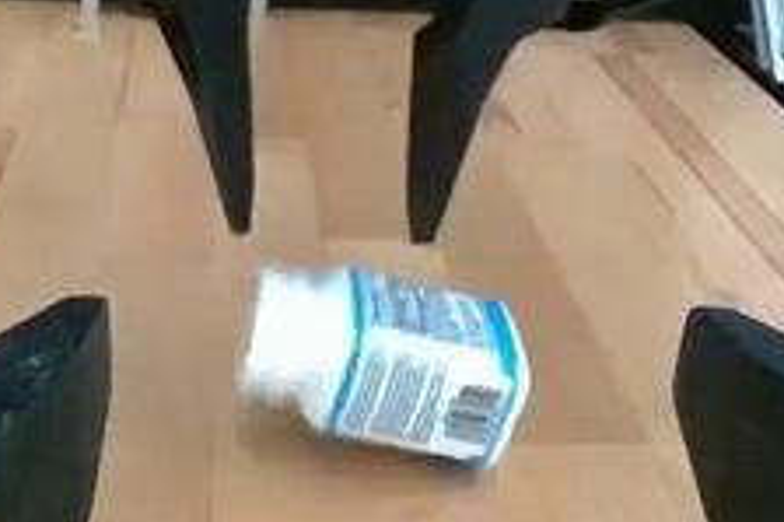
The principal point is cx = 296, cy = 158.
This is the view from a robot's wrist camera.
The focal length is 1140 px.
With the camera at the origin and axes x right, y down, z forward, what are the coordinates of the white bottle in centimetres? (2.7, 5.6, 32.3)
